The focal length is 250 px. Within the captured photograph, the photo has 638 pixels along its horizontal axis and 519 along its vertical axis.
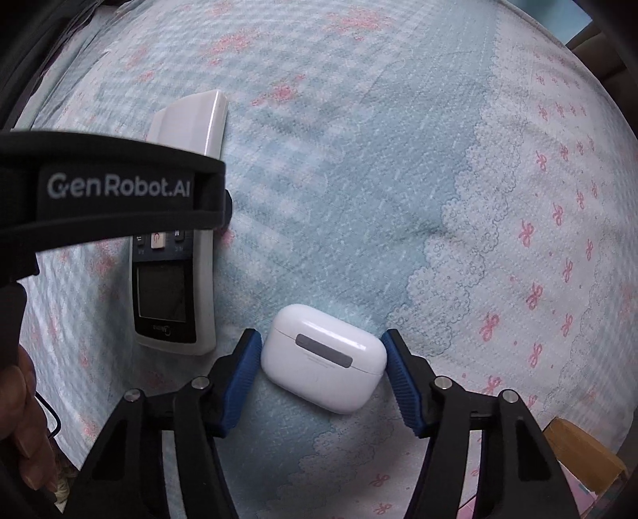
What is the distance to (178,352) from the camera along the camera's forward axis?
0.108 metres

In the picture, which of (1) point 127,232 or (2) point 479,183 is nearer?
(1) point 127,232

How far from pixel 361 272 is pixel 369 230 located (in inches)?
0.82

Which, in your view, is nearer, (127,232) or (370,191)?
(127,232)

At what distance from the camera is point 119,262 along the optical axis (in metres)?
0.128

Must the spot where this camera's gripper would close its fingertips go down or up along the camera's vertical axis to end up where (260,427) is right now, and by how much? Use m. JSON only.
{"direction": "down", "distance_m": 0.054}

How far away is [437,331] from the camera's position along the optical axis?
11.1 centimetres

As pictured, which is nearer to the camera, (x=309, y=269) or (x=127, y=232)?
(x=127, y=232)

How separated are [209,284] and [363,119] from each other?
0.390 feet

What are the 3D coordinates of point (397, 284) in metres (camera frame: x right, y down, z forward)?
(0.038, 0.006, 0.114)

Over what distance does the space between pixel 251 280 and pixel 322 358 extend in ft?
0.171

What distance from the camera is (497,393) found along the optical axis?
104mm

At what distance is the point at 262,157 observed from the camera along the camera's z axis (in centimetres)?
12.1

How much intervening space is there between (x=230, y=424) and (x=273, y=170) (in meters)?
0.117

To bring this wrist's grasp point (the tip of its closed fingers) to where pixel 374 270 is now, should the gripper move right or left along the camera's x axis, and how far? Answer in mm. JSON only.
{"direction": "right", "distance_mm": 25}

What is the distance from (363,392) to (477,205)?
11.1 cm

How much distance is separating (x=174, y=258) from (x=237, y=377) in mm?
68

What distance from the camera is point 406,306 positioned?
113 mm

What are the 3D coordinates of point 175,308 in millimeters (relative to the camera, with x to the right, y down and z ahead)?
(-73, 18, 108)

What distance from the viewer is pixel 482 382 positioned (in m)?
0.106

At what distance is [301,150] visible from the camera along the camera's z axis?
11.8 centimetres

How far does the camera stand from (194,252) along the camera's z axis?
0.106 metres

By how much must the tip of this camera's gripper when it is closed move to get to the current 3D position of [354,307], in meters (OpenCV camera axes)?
(0.016, -0.020, -0.013)

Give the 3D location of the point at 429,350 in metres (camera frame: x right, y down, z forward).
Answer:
(0.056, 0.040, 0.112)

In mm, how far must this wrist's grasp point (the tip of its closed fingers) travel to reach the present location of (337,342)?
29
